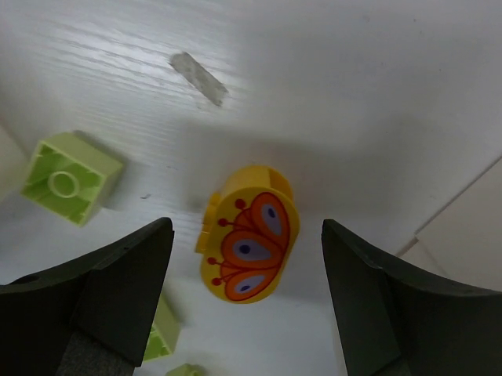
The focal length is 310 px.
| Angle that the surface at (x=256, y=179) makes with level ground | 89° |
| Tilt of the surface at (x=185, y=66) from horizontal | 0° |
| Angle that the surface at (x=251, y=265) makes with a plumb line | 89° |
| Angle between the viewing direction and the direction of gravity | 21° |
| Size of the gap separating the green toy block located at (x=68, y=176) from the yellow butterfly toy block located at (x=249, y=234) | 4.5 cm |
